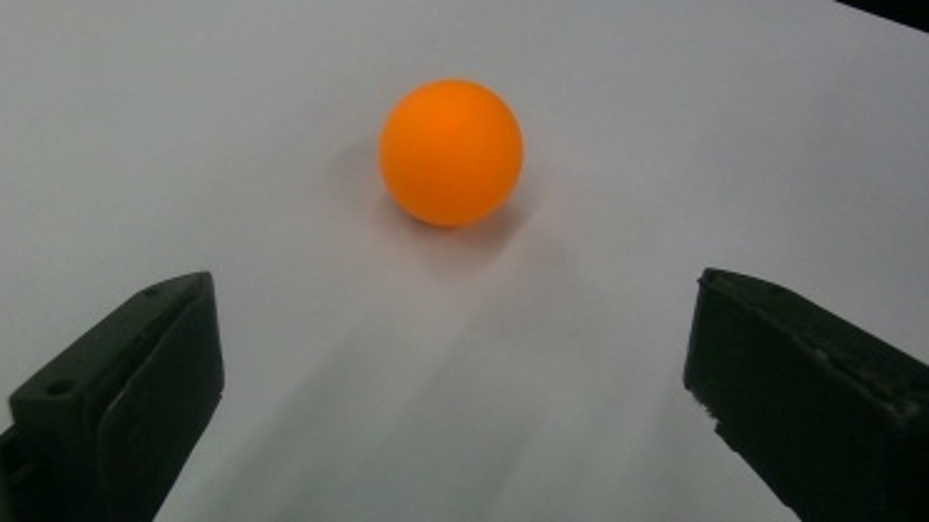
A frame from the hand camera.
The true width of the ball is 3.7 cm.
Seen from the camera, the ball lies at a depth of 13.5 cm.
